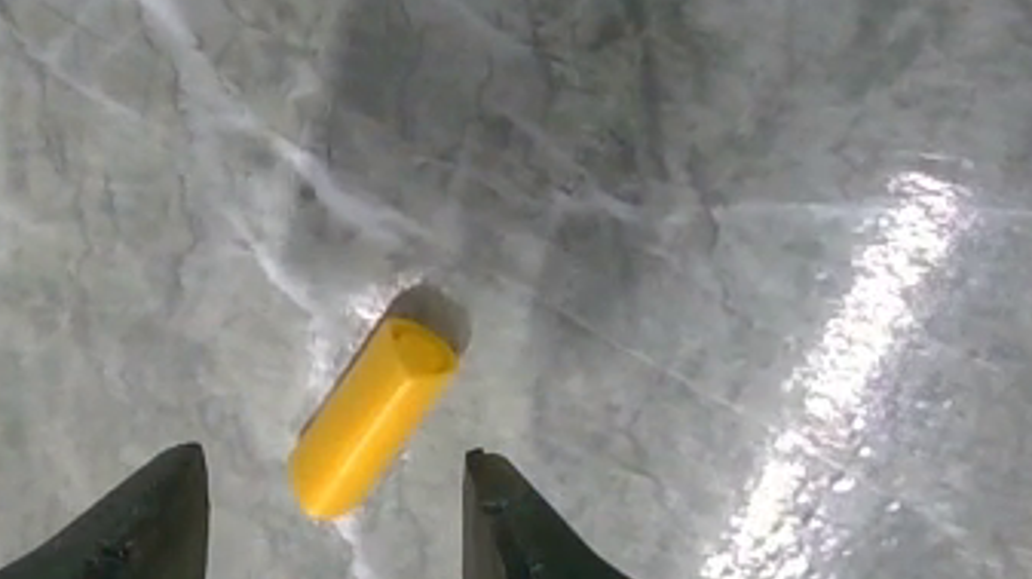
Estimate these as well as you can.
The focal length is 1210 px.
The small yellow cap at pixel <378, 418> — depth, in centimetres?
16.5 cm
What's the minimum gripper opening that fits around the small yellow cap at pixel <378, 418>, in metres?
0.013 m
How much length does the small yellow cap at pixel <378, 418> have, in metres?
0.032 m
